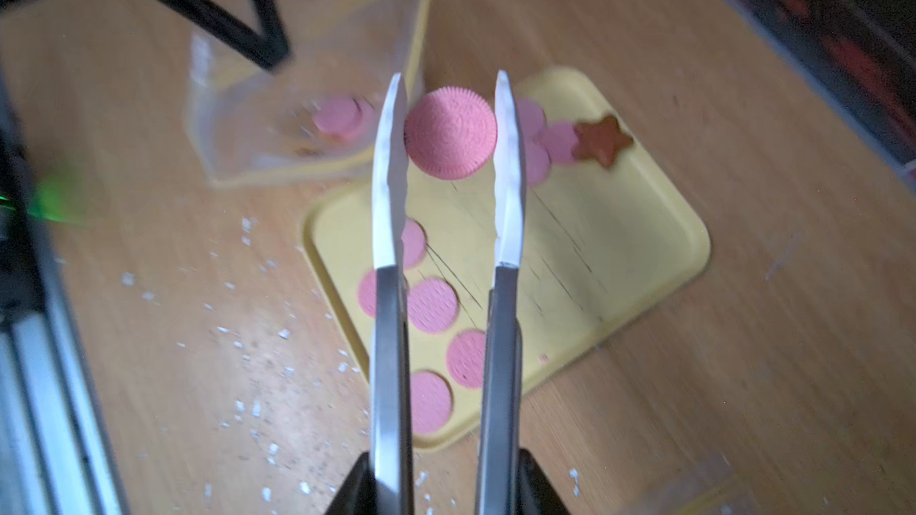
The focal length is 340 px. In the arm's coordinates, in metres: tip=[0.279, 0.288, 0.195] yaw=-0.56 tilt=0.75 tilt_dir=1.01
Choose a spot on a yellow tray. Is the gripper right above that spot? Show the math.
Yellow tray: at (615, 234)
Spot straight below the gripper: (437, 413)
Error right in the picture ≈ 0.156 m
Error up in the picture ≈ 0.139 m
Picture right, in the arm's axes = (cos(yaw), sin(yaw)) = (cos(-0.56), sin(-0.56)) = (0.847, -0.531)
Picture up, in the arm's axes = (-sin(yaw), cos(yaw)) = (0.531, 0.847)
Move = error right × picture right + error up × picture up = 0.156 × (0.847, -0.531) + 0.139 × (0.531, 0.847) = (0.206, 0.035) m
Target = tip + move = (0.279, 0.288) + (0.206, 0.035) = (0.485, 0.323) m
Distance to move = √(0.206² + 0.035²) = 0.209 m
Lined up (within 0.02 m)? 0.209 ≥ 0.02, so no
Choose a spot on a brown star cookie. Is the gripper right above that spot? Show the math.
Brown star cookie: at (601, 140)
Spot straight below the gripper: (437, 413)
Error right in the picture ≈ 0.146 m
Error up in the picture ≈ 0.217 m
Picture right, in the arm's axes = (cos(yaw), sin(yaw)) = (cos(-0.56), sin(-0.56)) = (0.847, -0.531)
Picture up, in the arm's axes = (-sin(yaw), cos(yaw)) = (0.531, 0.847)
Move = error right × picture right + error up × picture up = 0.146 × (0.847, -0.531) + 0.217 × (0.531, 0.847) = (0.239, 0.106) m
Target = tip + move = (0.279, 0.288) + (0.239, 0.106) = (0.518, 0.394) m
Distance to move = √(0.239² + 0.106²) = 0.261 m
Lined up (within 0.02 m)? 0.261 ≥ 0.02, so no
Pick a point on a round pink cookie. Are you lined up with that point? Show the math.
Round pink cookie: at (431, 304)
Spot straight below the gripper: (437, 413)
Error right in the picture ≈ -0.005 m
Error up in the picture ≈ 0.079 m
Picture right, in the arm's axes = (cos(yaw), sin(yaw)) = (cos(-0.56), sin(-0.56)) = (0.847, -0.531)
Picture up, in the arm's axes = (-sin(yaw), cos(yaw)) = (0.531, 0.847)
Move = error right × picture right + error up × picture up = -0.005 × (0.847, -0.531) + 0.079 × (0.531, 0.847) = (0.038, 0.070) m
Target = tip + move = (0.279, 0.288) + (0.038, 0.070) = (0.317, 0.358) m
Distance to move = √(0.038² + 0.070²) = 0.080 m
Lined up (within 0.02 m)? 0.080 ≥ 0.02, so no
